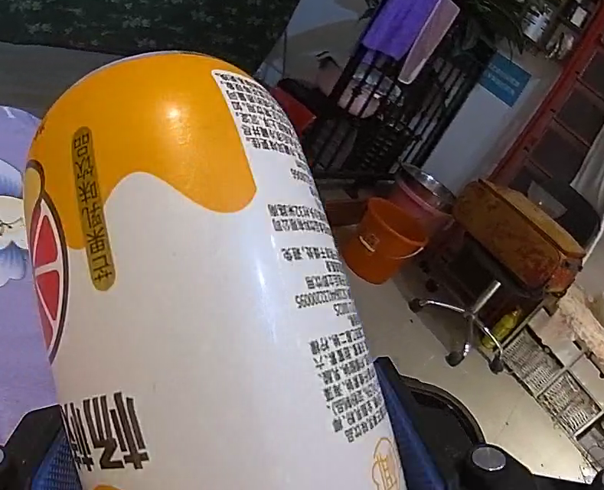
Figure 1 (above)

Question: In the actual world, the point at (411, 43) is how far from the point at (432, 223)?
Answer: I'd say 2.8 feet.

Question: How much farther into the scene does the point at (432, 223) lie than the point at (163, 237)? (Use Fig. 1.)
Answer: Depth difference is 6.7 feet.

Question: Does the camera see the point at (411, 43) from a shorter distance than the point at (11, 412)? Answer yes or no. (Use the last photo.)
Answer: no

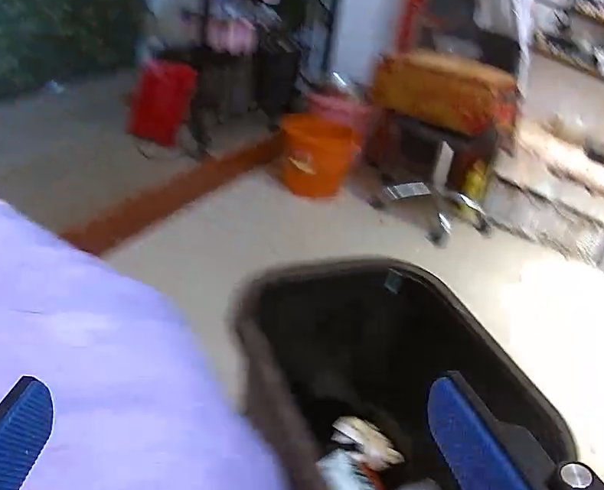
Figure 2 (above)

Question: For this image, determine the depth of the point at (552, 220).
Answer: It's about 5.9 feet away.

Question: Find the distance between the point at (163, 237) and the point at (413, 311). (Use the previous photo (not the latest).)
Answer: Somewhere around 6.3 feet.

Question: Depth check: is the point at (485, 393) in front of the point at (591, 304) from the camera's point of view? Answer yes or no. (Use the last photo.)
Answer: yes

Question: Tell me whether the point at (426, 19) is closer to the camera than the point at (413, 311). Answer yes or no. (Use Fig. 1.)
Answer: yes

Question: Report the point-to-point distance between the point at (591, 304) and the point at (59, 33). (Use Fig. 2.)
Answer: Approximately 9.4 feet.

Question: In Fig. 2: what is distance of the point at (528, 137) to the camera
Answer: 5.7 feet from the camera.

